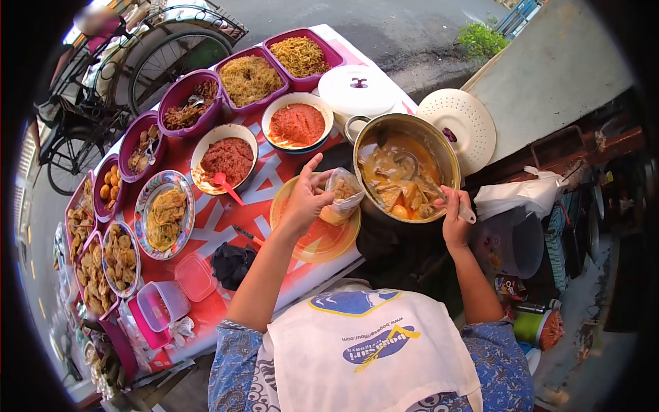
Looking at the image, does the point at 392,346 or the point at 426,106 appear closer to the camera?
the point at 392,346

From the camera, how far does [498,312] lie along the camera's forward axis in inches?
10.50

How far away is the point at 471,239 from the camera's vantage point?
2.707 feet

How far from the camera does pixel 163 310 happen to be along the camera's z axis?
0.396 m

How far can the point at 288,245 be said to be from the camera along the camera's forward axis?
1.031 ft

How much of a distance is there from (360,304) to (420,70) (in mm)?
2213

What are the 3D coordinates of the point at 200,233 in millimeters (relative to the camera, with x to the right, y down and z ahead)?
(-354, 51, 462)

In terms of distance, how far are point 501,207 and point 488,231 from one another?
0.442m

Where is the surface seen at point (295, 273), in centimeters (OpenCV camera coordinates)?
(-10.1, 14.3, 48.9)

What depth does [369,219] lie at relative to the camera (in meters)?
0.495

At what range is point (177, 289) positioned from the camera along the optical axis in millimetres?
425

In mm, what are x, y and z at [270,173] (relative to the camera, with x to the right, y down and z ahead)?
(-170, -103, 511)

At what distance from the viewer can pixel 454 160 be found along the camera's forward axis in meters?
0.435

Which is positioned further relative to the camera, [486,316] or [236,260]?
[236,260]

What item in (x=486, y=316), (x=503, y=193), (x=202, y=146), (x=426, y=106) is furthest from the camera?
(x=426, y=106)

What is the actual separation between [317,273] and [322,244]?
7.2cm

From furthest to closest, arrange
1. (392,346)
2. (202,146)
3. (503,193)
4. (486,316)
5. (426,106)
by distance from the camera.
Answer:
(426,106), (202,146), (503,193), (486,316), (392,346)

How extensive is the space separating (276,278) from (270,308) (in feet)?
0.182

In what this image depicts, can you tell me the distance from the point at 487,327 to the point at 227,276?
0.553 meters

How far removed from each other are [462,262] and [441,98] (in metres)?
0.406

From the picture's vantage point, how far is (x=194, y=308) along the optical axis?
17.47 inches

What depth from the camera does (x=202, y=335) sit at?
0.424m

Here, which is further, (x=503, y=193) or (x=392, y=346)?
(x=503, y=193)
